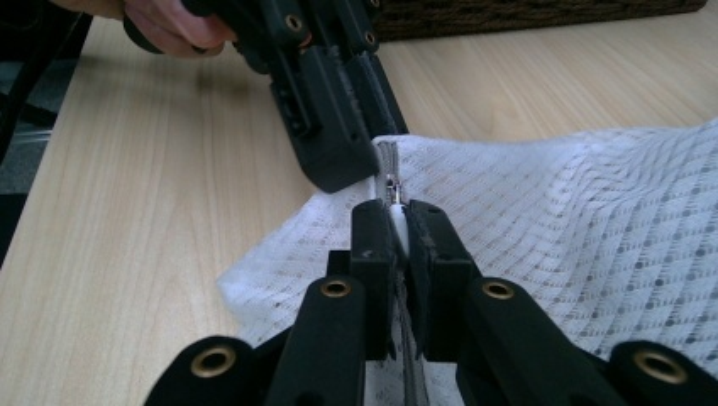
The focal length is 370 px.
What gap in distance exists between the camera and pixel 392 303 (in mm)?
77

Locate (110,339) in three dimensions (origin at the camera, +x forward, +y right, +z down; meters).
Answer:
(0.134, -0.091, 0.050)

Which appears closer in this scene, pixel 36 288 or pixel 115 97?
pixel 36 288

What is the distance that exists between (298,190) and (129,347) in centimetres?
9.2

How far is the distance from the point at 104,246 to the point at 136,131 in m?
0.073

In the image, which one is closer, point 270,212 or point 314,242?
point 314,242

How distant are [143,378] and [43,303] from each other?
0.054 m

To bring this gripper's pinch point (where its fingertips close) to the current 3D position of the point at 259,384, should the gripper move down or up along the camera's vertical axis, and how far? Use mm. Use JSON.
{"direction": "down", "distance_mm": 21}

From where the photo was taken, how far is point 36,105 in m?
1.114

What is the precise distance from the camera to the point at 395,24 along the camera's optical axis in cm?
24.9

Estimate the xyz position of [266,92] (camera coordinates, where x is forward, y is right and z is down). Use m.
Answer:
(0.224, -0.056, -0.068)

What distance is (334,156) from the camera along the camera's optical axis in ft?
0.400

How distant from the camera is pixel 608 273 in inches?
5.64

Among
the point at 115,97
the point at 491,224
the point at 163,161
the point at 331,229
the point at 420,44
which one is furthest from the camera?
the point at 420,44

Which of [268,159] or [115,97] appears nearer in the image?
[268,159]

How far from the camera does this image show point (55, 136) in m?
0.196

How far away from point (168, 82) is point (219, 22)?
0.350 ft

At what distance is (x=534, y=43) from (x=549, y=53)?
1.5 centimetres

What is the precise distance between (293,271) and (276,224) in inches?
1.22

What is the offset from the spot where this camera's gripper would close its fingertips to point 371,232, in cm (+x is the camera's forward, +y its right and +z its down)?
(-2.7, -0.6, -0.2)

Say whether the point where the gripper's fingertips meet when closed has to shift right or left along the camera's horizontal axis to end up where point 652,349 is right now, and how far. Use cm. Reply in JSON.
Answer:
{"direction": "right", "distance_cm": 3.6}

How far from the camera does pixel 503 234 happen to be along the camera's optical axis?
0.159 meters

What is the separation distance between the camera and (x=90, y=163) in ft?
0.608

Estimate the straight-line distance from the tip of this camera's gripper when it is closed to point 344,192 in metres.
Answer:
0.026

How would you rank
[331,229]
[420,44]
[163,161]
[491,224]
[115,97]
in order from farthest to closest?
[420,44] → [115,97] → [163,161] → [491,224] → [331,229]

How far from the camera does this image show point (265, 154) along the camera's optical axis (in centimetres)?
19.2

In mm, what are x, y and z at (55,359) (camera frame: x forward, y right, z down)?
(130, -108, 55)
